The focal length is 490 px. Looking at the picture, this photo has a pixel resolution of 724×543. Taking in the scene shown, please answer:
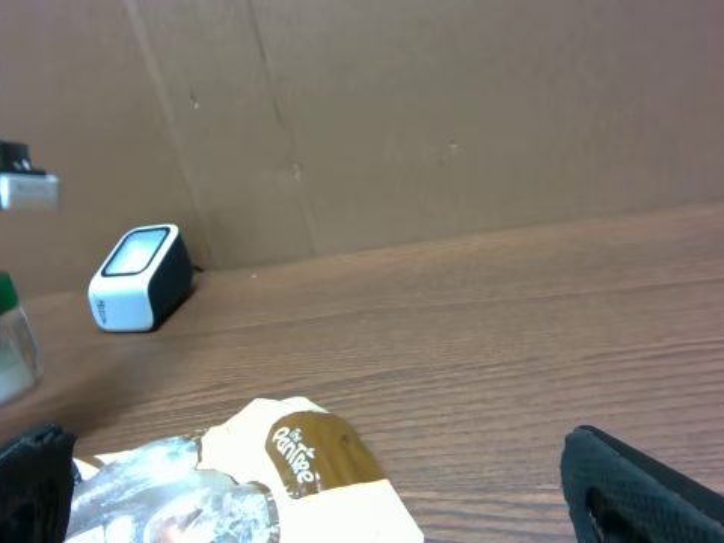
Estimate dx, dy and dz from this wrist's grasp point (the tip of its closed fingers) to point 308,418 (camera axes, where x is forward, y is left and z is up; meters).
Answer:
(0.233, 0.030, -0.064)

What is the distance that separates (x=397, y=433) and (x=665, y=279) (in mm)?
287

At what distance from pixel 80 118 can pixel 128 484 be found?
0.511 metres

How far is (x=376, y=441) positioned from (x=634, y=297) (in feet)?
0.853

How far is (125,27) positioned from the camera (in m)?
0.550

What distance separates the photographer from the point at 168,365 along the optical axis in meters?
0.479

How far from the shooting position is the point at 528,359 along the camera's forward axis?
0.389 metres

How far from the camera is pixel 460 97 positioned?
546mm

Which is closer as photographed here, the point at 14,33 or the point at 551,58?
the point at 551,58

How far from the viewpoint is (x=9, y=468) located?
73 mm

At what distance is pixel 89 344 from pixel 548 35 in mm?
607

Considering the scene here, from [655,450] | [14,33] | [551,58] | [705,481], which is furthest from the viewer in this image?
[14,33]

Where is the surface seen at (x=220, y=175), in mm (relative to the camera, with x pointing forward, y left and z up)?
(621, 183, 124)

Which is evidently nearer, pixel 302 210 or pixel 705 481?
pixel 705 481

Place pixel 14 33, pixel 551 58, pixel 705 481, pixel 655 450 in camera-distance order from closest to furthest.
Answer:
1. pixel 705 481
2. pixel 655 450
3. pixel 551 58
4. pixel 14 33

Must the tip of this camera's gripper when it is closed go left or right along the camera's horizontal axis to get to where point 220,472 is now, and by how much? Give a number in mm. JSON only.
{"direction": "left", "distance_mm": 79}

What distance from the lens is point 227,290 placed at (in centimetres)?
61.6

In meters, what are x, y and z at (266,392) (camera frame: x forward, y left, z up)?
(0.412, 0.082, -0.103)

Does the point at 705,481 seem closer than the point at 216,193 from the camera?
Yes

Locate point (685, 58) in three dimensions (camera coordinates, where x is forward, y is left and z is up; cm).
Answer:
(50.6, -32.2, 21.3)

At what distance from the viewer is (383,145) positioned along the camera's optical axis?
1.903ft

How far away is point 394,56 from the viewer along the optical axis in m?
0.535

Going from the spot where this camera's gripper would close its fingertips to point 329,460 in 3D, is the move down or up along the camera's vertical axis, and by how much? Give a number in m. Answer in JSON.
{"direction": "down", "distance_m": 0.079}

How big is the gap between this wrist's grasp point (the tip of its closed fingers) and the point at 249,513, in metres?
0.205

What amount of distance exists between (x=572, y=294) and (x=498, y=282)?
71 millimetres

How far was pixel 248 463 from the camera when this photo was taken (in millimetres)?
297

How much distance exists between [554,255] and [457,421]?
25.8 cm
